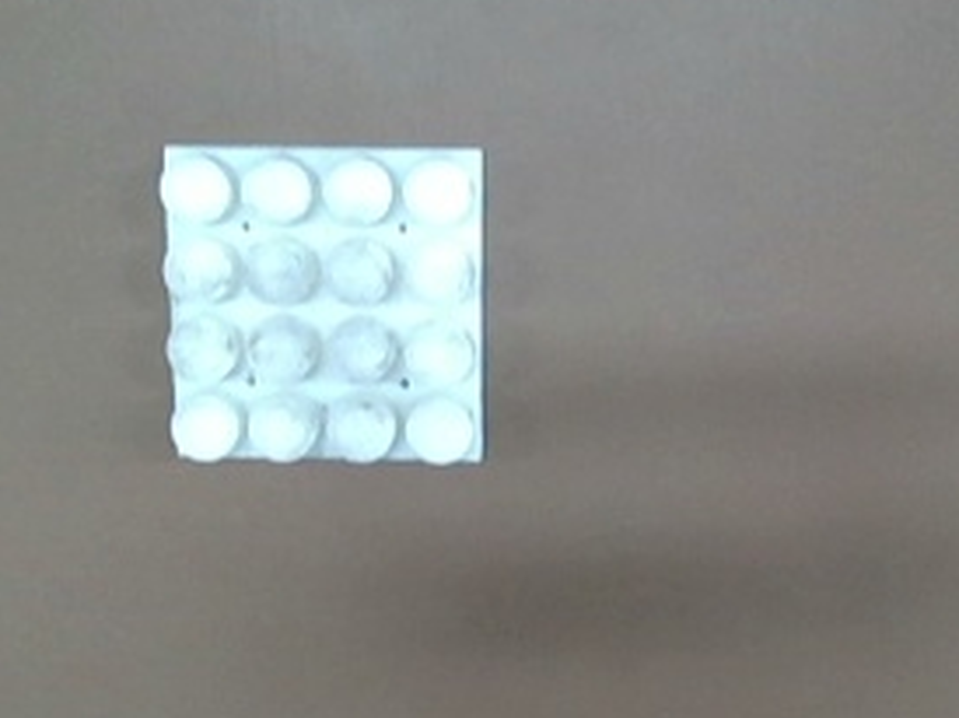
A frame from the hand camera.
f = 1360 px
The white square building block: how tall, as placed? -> 0.7 in
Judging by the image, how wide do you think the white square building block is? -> 4.9 in
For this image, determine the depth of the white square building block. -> 21.7 in
